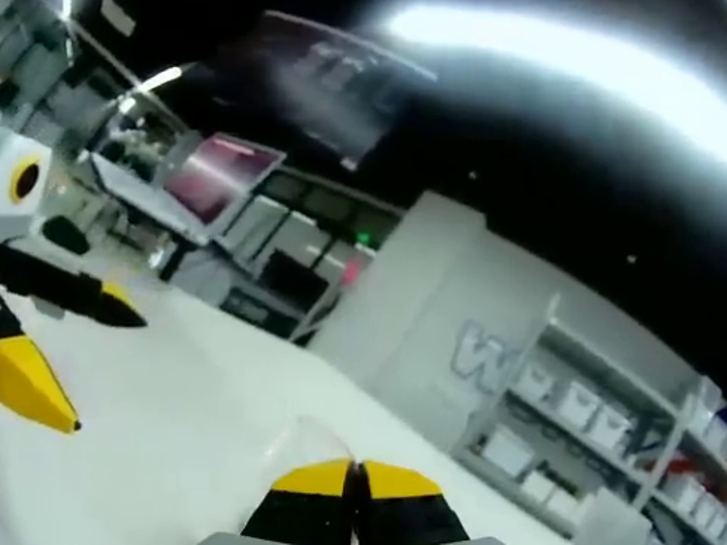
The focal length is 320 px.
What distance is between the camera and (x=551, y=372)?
2.356m

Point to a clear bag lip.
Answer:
(317, 439)

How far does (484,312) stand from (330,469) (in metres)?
3.012

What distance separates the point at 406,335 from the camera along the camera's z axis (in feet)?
9.490

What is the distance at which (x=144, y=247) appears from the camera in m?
3.157

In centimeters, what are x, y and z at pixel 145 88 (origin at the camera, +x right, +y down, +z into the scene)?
(-365.6, -339.2, 385.1)

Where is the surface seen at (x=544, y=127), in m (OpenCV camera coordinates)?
(1.403, -1.178, 2.006)

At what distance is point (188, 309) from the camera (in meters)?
0.593

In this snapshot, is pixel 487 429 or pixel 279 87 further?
pixel 487 429

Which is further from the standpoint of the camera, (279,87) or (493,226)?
(493,226)

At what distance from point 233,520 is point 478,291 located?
3038mm

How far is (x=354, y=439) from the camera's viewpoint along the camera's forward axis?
0.559 m

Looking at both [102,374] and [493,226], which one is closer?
[102,374]

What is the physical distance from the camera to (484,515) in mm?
544

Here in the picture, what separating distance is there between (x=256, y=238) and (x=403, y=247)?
2.431 metres

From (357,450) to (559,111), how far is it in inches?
97.68

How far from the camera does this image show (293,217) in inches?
179.10

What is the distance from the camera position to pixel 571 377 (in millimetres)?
2277
